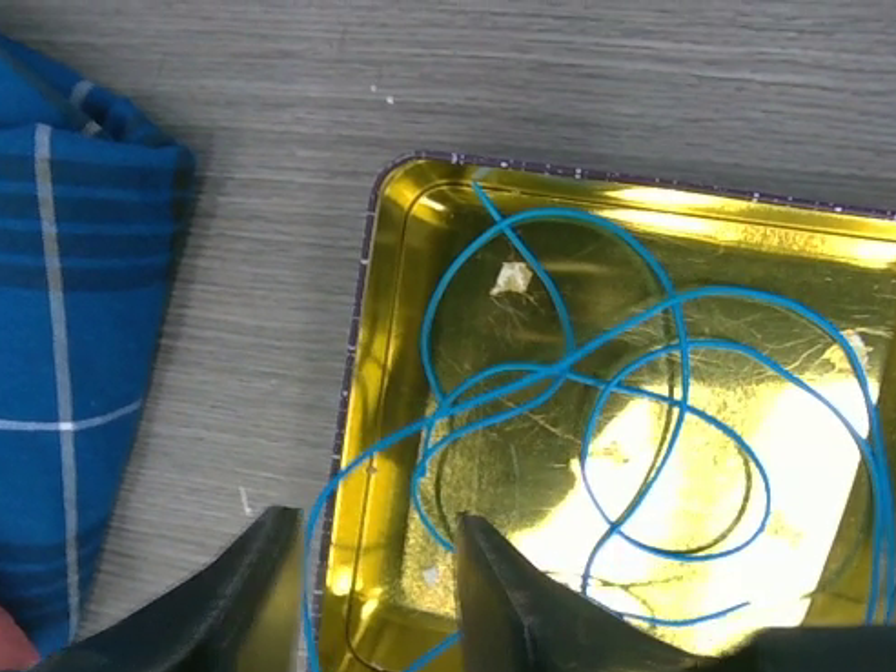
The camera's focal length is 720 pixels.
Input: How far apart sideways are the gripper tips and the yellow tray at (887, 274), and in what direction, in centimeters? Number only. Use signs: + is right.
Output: 14.4
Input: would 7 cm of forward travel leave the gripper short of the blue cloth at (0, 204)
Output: yes
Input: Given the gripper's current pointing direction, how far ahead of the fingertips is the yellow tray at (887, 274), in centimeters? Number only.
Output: 8.2
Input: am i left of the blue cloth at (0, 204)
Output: no
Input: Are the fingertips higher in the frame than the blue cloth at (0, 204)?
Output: no
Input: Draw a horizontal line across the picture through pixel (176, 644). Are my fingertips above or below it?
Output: above
